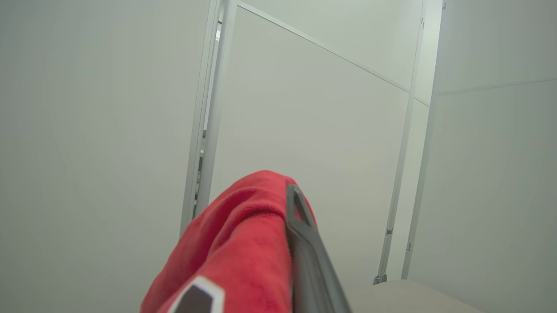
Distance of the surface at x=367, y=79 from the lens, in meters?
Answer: 0.954 m
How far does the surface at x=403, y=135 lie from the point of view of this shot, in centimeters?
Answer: 107.7 cm
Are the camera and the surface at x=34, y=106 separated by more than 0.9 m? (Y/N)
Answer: N
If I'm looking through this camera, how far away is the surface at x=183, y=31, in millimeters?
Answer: 624 mm
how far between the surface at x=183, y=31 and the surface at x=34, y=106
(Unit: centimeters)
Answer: 39.2 cm
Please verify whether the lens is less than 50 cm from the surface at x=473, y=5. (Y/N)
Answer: N
